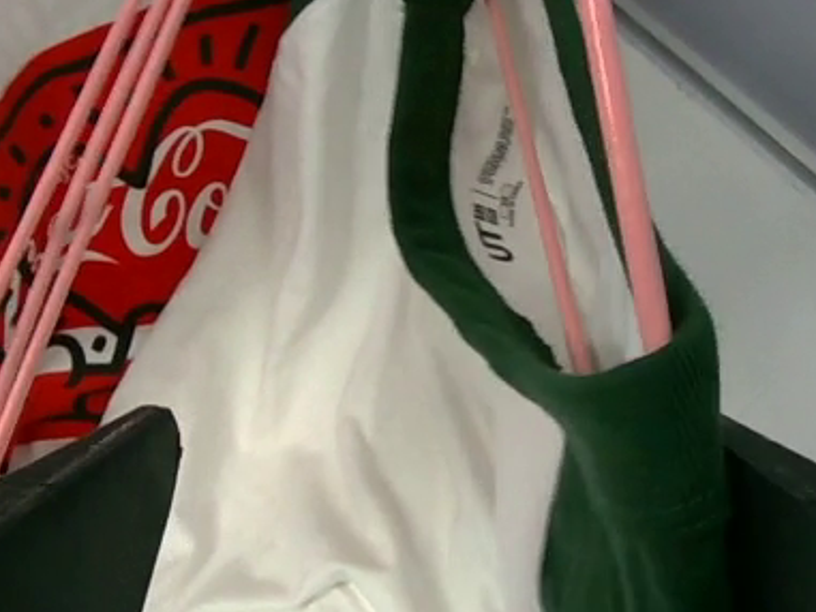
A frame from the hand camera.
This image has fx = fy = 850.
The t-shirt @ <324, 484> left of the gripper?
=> Yes.
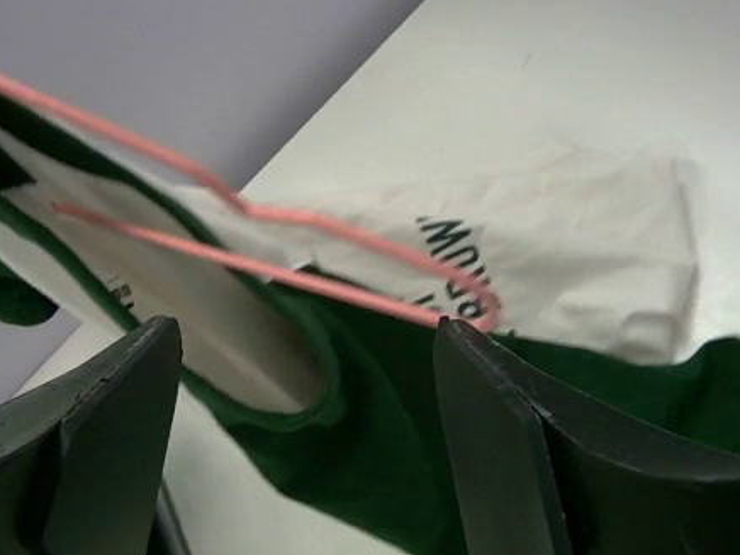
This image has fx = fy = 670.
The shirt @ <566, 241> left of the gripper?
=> No.
